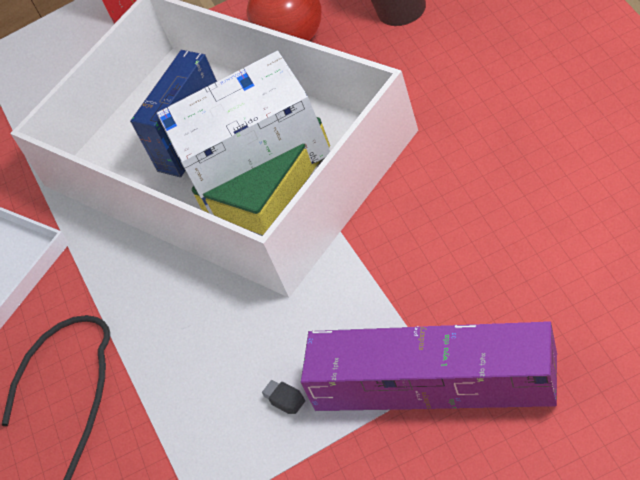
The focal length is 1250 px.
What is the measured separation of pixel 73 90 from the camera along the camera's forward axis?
1.17 metres

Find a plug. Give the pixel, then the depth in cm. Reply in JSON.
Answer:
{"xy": [284, 397], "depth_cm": 96.4}

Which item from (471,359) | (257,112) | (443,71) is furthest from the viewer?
(443,71)

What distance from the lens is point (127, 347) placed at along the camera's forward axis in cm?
104.8

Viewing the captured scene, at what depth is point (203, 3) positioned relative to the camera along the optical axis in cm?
251.6

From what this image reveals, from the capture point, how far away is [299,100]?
1.05 metres

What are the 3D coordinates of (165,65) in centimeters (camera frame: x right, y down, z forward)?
(-15.4, -17.4, 125.1)

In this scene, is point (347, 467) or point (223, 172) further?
point (223, 172)

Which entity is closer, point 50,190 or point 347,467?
point 347,467

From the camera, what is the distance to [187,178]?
1.15 m

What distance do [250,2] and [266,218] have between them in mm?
245

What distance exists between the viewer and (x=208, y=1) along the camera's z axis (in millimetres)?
2516

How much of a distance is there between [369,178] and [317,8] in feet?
0.69

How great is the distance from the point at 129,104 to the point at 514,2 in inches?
15.12

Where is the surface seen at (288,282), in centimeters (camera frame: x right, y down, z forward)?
(-2.6, 3.5, 102.8)

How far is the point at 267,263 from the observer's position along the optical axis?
100.7 cm

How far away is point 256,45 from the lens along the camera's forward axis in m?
1.16

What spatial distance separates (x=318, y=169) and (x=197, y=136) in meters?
0.12
